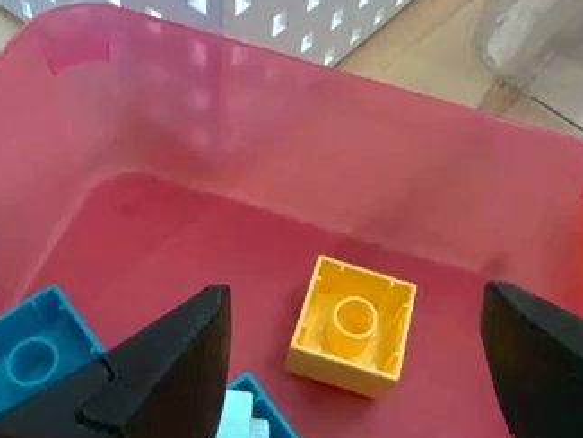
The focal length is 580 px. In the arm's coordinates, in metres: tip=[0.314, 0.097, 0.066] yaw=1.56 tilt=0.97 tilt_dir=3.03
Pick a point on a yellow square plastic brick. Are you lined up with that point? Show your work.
Yellow square plastic brick: at (348, 340)
Going straight down, the gripper lands at: (306, 421)
Offset right in the image ≈ 0.009 m
Offset up in the image ≈ 0.016 m
Image right, in the arm's axes = (cos(yaw), sin(yaw)) = (cos(1.56), sin(1.56)) = (0.011, 1.000)
Image up, in the arm's axes = (-sin(yaw), cos(yaw)) = (-1.000, 0.011)
Move = offset right * image right + offset up * image up = 0.009 * (0.011, 1.000) + 0.016 * (-1.000, 0.011) = (-0.016, 0.009) m
Goal = tip + move = (0.314, 0.097) + (-0.016, 0.009) = (0.298, 0.106) m
Length of the move = sqrt((-0.016)^2 + 0.009^2) = 0.018 m
Lined up (within 0.02 m)? 0.018 < 0.02, so yes
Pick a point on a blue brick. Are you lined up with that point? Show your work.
Blue brick: at (38, 343)
Going straight down, the gripper lands at: (306, 421)
Offset right in the image ≈ -0.076 m
Offset up in the image ≈ 0.012 m
Image right, in the arm's axes = (cos(yaw), sin(yaw)) = (cos(1.56), sin(1.56)) = (0.011, 1.000)
Image up, in the arm's axes = (-sin(yaw), cos(yaw)) = (-1.000, 0.011)
Move = offset right * image right + offset up * image up = -0.076 * (0.011, 1.000) + 0.012 * (-1.000, 0.011) = (-0.013, -0.076) m
Goal = tip + move = (0.314, 0.097) + (-0.013, -0.076) = (0.301, 0.021) m
Length of the move = sqrt((-0.013)^2 + (-0.076)^2) = 0.077 m
Lined up (within 0.02 m)? 0.077 >= 0.02, so no
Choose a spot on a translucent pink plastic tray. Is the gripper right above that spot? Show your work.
Translucent pink plastic tray: at (153, 162)
Going straight down, the gripper lands at: (306, 421)
Offset right in the image ≈ -0.058 m
Offset up in the image ≈ 0.089 m
Image right, in the arm's axes = (cos(yaw), sin(yaw)) = (cos(1.56), sin(1.56)) = (0.011, 1.000)
Image up, in the arm's axes = (-sin(yaw), cos(yaw)) = (-1.000, 0.011)
Move = offset right * image right + offset up * image up = -0.058 * (0.011, 1.000) + 0.089 * (-1.000, 0.011) = (-0.090, -0.057) m
Goal = tip + move = (0.314, 0.097) + (-0.090, -0.057) = (0.224, 0.040) m
Length of the move = sqrt((-0.090)^2 + (-0.057)^2) = 0.107 m
Lined up (within 0.02 m)? 0.107 >= 0.02, so no
